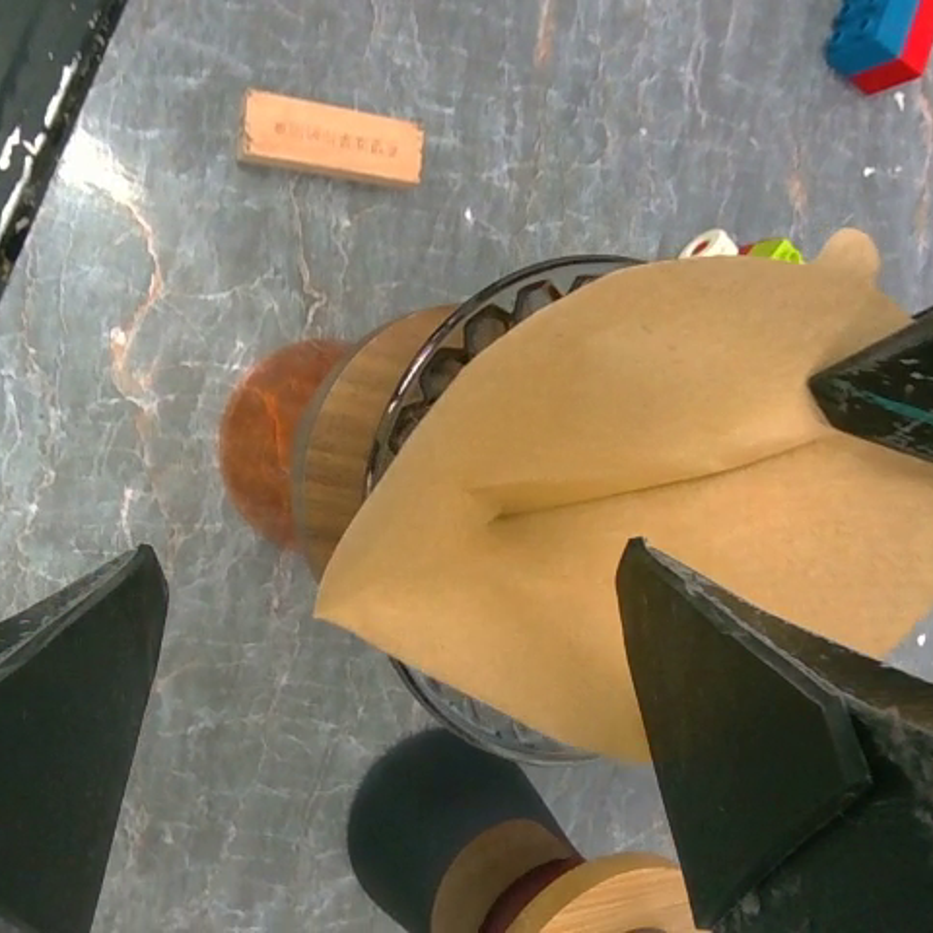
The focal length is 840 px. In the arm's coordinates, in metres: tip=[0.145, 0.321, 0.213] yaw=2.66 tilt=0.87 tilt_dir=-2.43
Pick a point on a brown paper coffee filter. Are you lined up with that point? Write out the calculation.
Brown paper coffee filter: pixel (628, 426)
Going straight down, the gripper lands at: (382, 560)
Gap right in the picture ~ 0.059 m
Gap up in the picture ~ 0.023 m
Picture right, in the arm's axes = (cos(yaw), sin(yaw)) = (cos(2.66), sin(2.66)) = (-0.886, 0.463)
Picture up, in the arm's axes = (-sin(yaw), cos(yaw)) = (-0.463, -0.886)
Move = gap right * picture right + gap up * picture up = 0.059 * (-0.886, 0.463) + 0.023 * (-0.463, -0.886) = (-0.063, 0.007) m
Target = tip + move = (0.145, 0.321) + (-0.063, 0.007) = (0.082, 0.328) m
Length of the move = sqrt((-0.063)**2 + 0.007**2) = 0.063 m
Lined up (within 0.02 m)? 0.063 >= 0.02, so no
